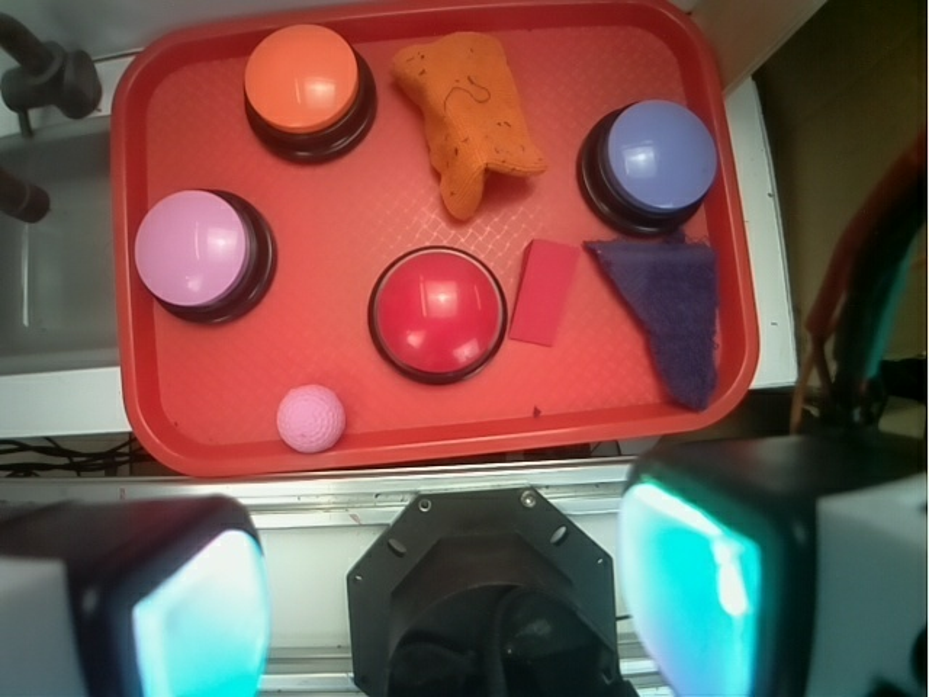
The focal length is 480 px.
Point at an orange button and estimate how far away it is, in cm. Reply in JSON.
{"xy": [307, 86], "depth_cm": 28.7}
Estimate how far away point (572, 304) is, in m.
0.31
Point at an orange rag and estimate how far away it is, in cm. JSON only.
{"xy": [466, 118], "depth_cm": 27.1}
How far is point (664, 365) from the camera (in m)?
0.30
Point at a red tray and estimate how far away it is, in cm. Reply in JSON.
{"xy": [423, 427], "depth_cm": 31.1}
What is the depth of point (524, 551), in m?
0.26
